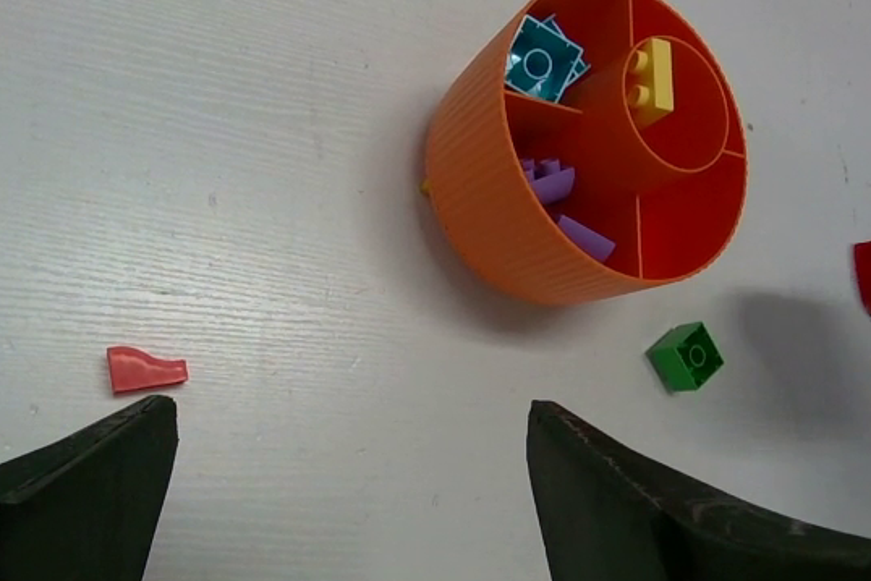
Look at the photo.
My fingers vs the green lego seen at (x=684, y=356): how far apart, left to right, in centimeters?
19.9 cm to the right
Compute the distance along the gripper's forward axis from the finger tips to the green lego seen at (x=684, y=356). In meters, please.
0.162 m
